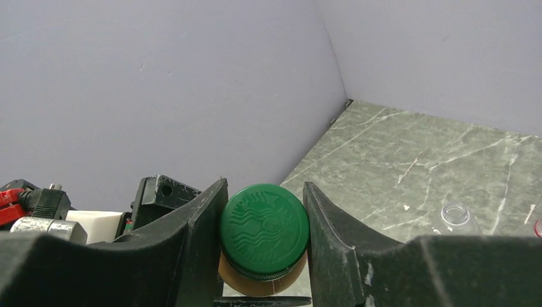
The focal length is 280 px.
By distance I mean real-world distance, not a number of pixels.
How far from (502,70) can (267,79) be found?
0.49 m

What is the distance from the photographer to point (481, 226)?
1.658ft

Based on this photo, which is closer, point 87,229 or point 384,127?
point 87,229

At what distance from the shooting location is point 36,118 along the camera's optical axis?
450 mm

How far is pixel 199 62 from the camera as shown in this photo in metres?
0.59

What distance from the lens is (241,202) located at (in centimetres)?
11.7

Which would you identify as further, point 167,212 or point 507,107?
point 507,107

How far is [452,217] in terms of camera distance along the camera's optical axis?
1.170 ft

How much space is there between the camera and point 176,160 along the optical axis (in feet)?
2.01

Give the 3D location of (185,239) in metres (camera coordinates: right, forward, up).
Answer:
(-0.027, 0.082, -0.026)

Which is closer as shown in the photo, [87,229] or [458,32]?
[87,229]

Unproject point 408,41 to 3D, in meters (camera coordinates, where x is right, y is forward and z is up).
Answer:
(0.302, 0.627, 0.251)

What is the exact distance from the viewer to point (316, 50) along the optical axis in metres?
0.78

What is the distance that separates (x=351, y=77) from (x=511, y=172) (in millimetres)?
468

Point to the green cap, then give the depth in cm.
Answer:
(264, 224), 11.3 cm

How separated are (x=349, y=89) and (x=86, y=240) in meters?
0.85

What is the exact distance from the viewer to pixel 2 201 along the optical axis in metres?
0.13

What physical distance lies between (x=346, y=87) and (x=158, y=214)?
31.76 inches
